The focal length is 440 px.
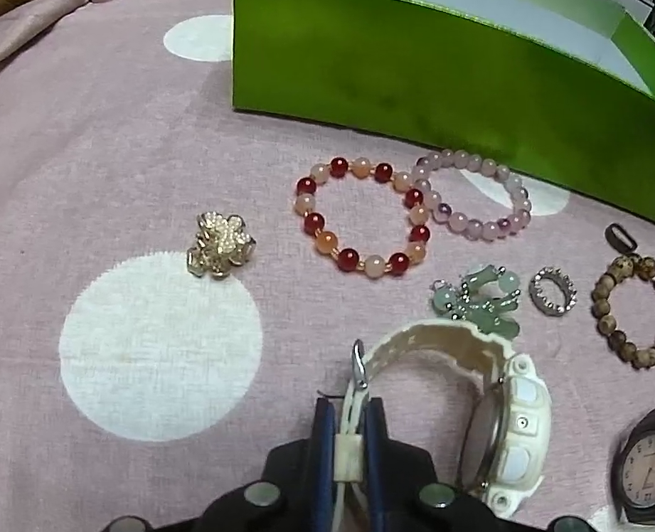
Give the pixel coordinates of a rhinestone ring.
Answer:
(553,290)

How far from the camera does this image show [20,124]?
18.7 centimetres

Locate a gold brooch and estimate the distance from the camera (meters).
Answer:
[219, 245], 0.149 meters

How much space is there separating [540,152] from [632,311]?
0.092 meters

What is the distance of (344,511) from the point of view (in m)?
0.115

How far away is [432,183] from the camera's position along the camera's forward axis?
198mm

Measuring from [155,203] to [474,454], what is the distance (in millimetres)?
149

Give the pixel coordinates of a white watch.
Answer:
(508, 418)

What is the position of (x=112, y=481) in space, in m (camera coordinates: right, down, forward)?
(-0.066, 0.064, 0.109)

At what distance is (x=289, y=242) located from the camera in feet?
0.547

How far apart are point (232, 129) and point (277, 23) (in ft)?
0.184

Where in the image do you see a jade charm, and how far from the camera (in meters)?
(481, 300), 0.156 meters

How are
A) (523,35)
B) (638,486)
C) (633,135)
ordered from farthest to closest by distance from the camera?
(633,135) → (523,35) → (638,486)

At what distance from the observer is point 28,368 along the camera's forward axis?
0.403ft

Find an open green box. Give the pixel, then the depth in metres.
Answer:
[453, 82], 0.176 metres

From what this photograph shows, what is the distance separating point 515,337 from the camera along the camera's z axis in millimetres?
157

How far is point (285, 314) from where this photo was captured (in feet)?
0.491

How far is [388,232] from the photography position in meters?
0.176

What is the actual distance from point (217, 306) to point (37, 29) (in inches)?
10.64

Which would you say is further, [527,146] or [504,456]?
[527,146]

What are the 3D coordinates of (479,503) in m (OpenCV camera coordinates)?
(0.028, 0.044, 0.069)

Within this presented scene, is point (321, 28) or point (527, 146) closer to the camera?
point (321, 28)

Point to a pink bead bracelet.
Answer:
[477, 193]
